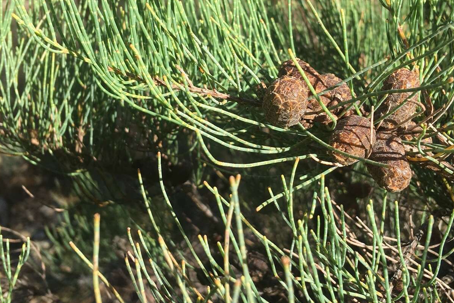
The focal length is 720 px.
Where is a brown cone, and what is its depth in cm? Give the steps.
Pixel: (391, 161)
Opposite edges: (383, 131), (396, 192)
Apparent size = √((396 - 383)² + (192 - 131)²) = 62 px
Physical size ≈ 3.5 cm
Distance from the camera = focal length · physical size / apparent size = 720 · 3.5 / 62 = 40.6 cm
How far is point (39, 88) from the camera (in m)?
0.624
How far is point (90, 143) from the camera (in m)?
0.628
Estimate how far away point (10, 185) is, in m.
1.242
